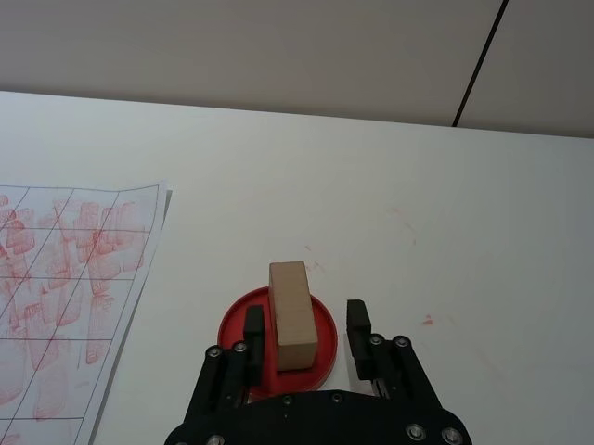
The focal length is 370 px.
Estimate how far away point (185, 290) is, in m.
0.22
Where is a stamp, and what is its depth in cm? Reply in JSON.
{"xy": [289, 298], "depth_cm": 17.0}
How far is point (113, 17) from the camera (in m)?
0.29
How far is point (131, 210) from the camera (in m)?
0.25
